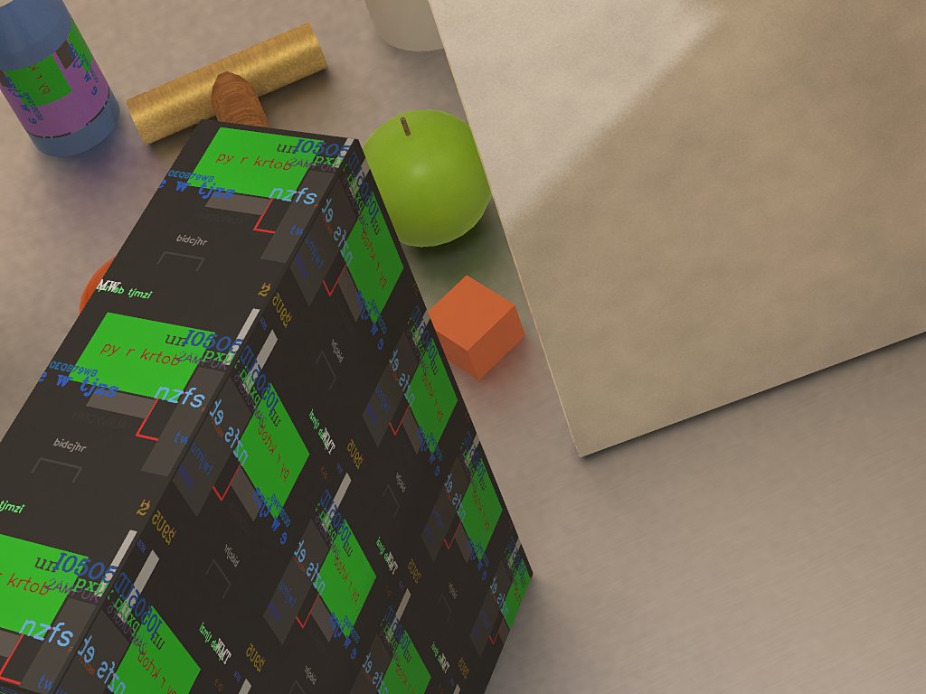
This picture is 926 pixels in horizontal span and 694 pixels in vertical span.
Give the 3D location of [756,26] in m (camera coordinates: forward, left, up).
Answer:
(0.596, -0.102, 0.112)

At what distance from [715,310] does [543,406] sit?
11.0cm

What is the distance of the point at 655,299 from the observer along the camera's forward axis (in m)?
0.690

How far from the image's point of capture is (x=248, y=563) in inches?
19.92

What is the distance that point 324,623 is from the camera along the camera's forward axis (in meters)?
0.557

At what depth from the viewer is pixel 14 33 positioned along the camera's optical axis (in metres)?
0.904

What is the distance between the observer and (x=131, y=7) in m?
1.038

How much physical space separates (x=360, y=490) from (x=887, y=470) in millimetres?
262

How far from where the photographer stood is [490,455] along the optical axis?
0.772 meters

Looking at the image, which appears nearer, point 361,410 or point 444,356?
point 361,410

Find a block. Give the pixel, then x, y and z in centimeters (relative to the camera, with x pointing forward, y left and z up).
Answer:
[476, 326], at (78.9, -0.6, 0.9)

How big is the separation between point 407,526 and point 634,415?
0.171m

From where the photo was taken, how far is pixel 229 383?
480 mm

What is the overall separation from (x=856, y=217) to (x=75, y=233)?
440mm

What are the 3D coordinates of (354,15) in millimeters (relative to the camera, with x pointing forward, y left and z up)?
(983, 62, 190)

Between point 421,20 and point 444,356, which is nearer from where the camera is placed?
point 444,356

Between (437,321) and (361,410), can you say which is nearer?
(361,410)

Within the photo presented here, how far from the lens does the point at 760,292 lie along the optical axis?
70.4 cm
